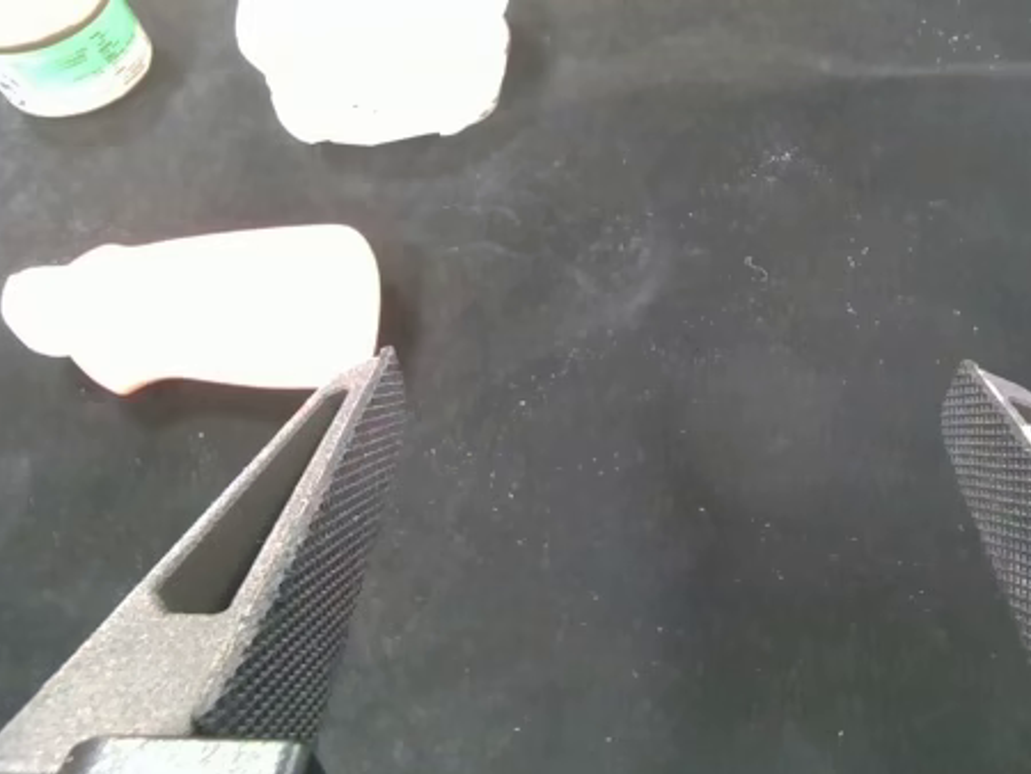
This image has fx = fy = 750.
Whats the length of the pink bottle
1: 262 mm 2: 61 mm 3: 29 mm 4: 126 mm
4: 126 mm
